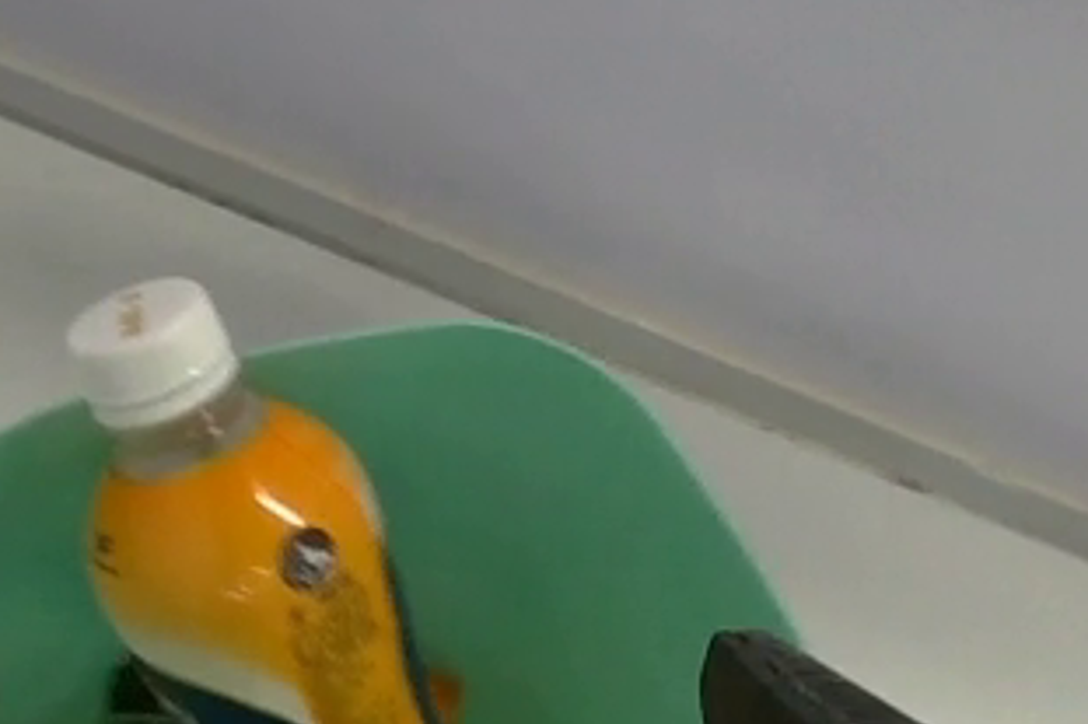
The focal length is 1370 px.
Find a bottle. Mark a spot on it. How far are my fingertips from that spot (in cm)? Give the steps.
Where the fingertips would meet: at (337, 655), depth ~ 14.9 cm
Bottle: at (236, 557), depth ~ 26.6 cm
Forward = object depth - fingertip depth = 26.6 - 14.9 = 11.7 cm
Right of the fingertips ~ -2.4 cm
Down from the fingertips ~ -0.6 cm
Total distance = sqrt(forward**2 + right**2 + down**2) = sqrt(11.7**2 + (-2.4)**2 + (-0.6)**2) = 12.0 cm
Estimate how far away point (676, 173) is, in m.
0.57
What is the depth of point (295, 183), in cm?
64.2
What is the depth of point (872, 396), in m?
0.65
